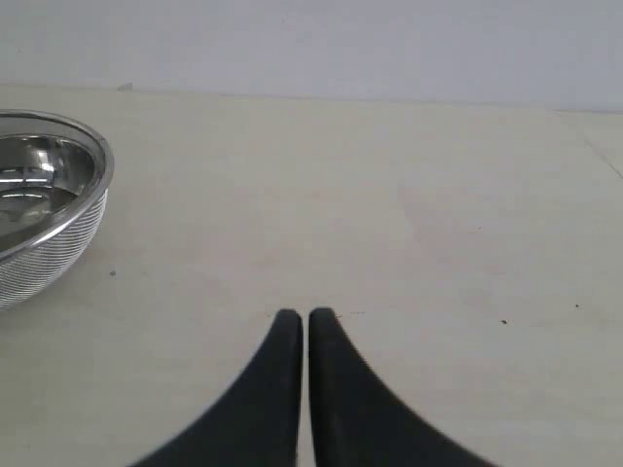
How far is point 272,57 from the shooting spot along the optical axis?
63.2 cm

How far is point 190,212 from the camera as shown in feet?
1.45

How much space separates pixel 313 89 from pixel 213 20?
15.5 centimetres

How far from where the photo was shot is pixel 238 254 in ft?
1.31

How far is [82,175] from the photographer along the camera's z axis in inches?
15.37

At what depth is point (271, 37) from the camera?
0.62 meters

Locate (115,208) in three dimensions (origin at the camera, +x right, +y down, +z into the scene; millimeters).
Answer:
(-178, -4, 440)

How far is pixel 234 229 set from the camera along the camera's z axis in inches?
16.81

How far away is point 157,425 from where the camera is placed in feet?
0.90

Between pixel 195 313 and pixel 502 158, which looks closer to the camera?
pixel 195 313

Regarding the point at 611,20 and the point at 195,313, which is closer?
the point at 195,313

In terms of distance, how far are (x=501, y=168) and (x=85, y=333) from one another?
1.471 feet

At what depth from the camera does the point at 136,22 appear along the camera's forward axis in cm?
60.3

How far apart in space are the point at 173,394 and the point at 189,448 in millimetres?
250

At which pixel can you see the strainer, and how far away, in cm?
(44, 244), 30.0 cm

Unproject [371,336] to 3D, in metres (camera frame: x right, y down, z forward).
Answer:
(0.043, 0.087, 0.337)

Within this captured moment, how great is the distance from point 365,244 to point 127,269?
19.7 cm
